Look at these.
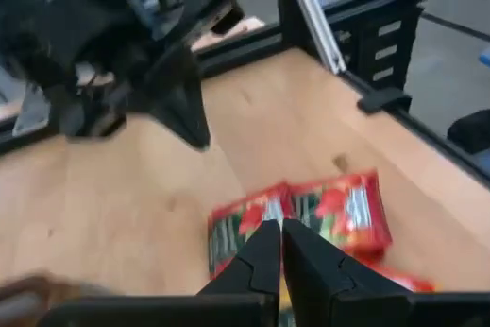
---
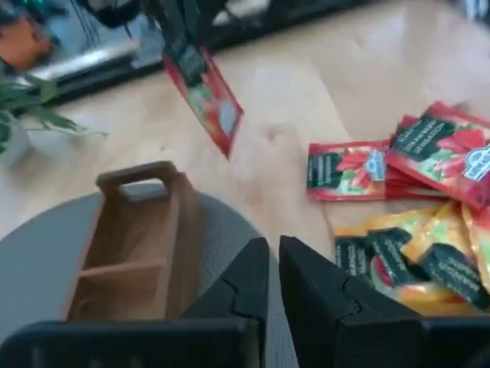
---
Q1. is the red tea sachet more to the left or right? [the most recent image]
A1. right

